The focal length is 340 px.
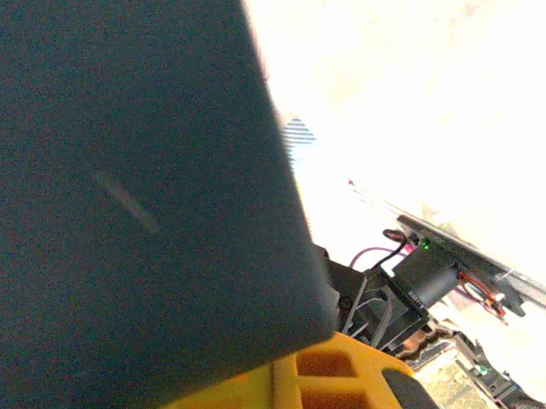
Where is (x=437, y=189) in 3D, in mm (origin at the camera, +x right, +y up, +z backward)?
(139, 13, -292)

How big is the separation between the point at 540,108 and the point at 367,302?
297 millimetres

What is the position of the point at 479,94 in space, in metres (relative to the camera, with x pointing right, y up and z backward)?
(0.094, 0.050, -0.156)

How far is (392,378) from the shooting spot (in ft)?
0.197

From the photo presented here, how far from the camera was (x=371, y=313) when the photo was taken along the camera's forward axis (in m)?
0.385

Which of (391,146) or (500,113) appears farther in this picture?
(391,146)

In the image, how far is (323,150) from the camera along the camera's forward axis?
2.292ft

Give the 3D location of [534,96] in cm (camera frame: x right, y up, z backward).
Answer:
(9.9, 4.1, -13.1)

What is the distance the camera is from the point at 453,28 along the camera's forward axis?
139 millimetres

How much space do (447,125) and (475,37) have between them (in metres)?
0.073

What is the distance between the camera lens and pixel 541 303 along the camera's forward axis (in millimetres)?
288

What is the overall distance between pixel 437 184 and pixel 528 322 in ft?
0.680

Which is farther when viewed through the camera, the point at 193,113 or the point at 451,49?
the point at 451,49

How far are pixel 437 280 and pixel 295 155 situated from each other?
382mm

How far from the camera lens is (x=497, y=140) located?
0.170 m

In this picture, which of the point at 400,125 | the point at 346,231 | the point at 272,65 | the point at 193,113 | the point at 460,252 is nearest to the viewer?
the point at 193,113

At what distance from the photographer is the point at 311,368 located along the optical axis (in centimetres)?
7.3

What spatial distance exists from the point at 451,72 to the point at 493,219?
0.131 meters

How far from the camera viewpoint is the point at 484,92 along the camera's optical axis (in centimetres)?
15.2

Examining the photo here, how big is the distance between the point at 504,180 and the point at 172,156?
0.209 metres

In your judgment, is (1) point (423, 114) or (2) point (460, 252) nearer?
(1) point (423, 114)

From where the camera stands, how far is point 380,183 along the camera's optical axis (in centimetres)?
45.7

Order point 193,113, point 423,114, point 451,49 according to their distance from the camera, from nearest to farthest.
point 193,113, point 451,49, point 423,114
